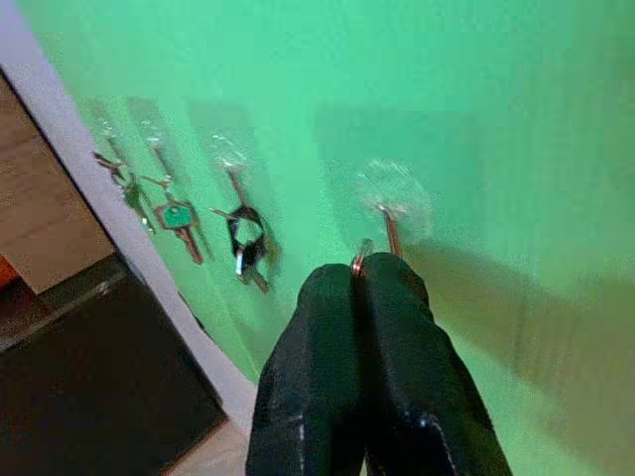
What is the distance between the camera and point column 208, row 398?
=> 89.9 centimetres
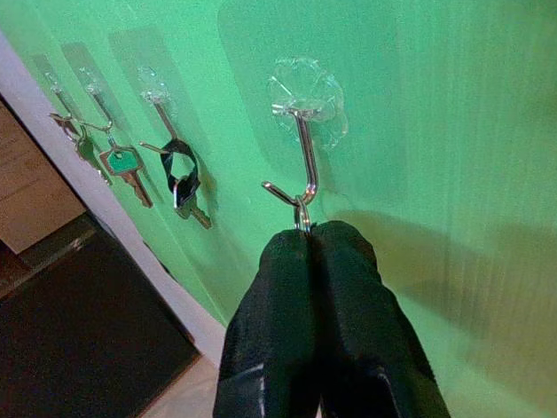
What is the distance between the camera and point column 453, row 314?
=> 11.0 centimetres
